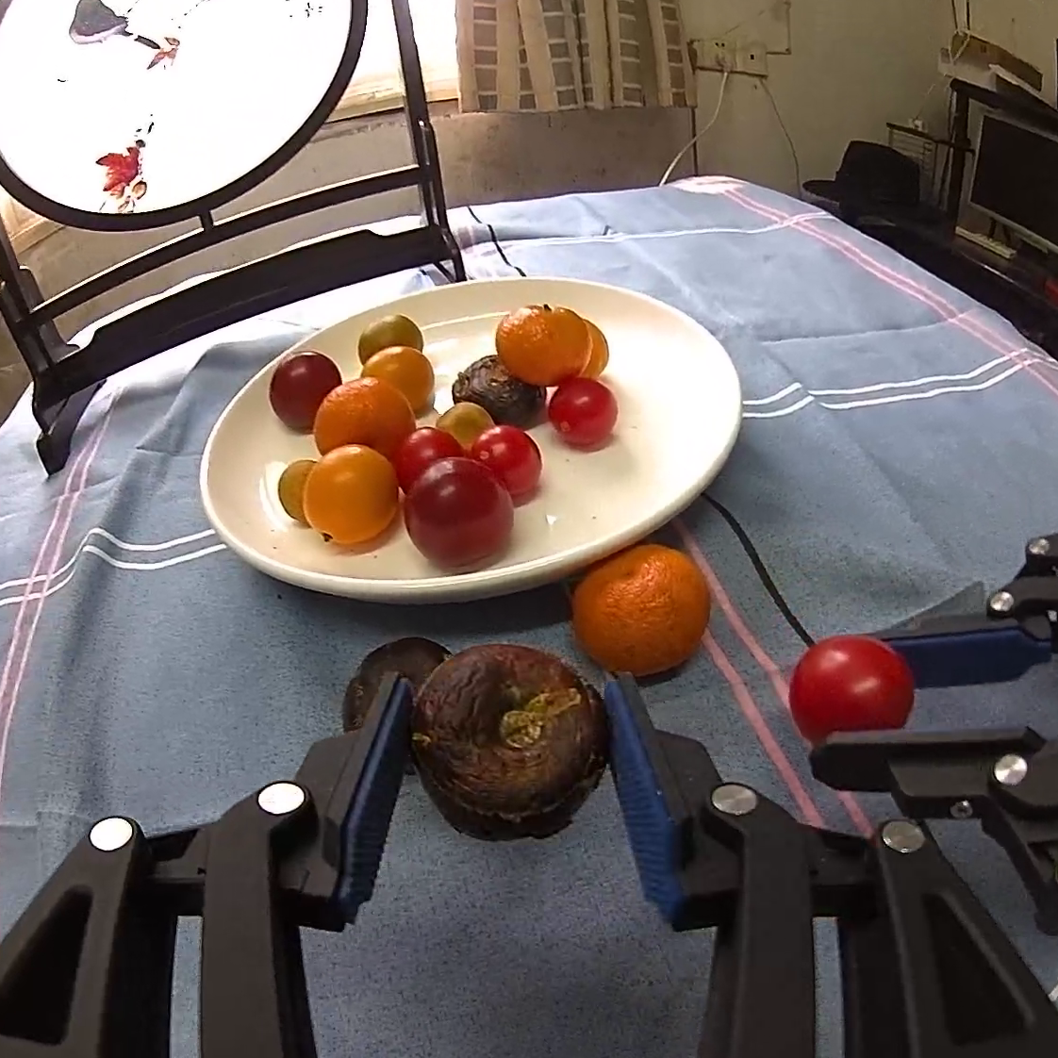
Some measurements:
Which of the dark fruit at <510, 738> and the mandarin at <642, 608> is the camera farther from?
The mandarin.

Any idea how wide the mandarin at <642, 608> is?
1.7 inches.

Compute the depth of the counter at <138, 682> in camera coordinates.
7.8 inches.

